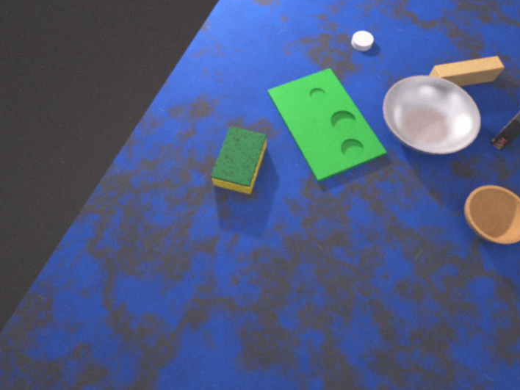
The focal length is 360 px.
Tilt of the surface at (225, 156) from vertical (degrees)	90
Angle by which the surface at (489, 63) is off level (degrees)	0
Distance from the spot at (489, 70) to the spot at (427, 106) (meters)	0.13
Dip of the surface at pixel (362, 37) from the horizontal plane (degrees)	0
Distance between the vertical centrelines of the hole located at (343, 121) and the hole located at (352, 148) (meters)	0.06
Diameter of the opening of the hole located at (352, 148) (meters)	0.04
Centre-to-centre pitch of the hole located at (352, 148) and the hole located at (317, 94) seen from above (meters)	0.13
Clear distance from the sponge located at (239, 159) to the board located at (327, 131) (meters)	0.05
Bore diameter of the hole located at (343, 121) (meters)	0.04
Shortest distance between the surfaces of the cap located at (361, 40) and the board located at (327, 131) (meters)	0.08
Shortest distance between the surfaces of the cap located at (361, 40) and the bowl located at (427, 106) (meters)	0.12
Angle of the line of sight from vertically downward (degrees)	24
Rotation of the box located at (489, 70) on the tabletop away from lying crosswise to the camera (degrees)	10
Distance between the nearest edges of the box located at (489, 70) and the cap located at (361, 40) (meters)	0.12
